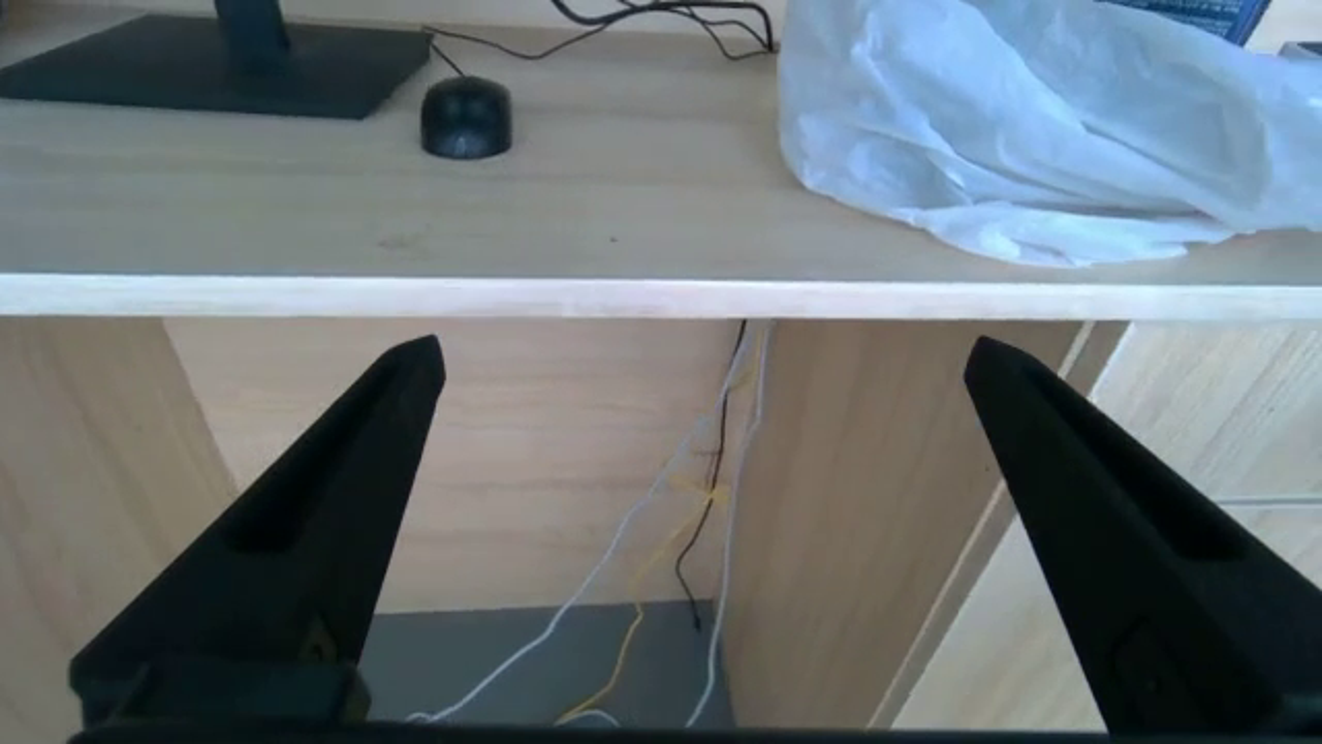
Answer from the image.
**With pixel x increasing to the right, is the image centre's x minus the white bag at (1058, 131)'s x-coordinate positive or negative?
(1) positive
(2) negative**
(2)

**To get the white bag at (1058, 131) centred in the shot as soon as possible, should the camera turn right or left?
(1) right
(2) left**
(1)

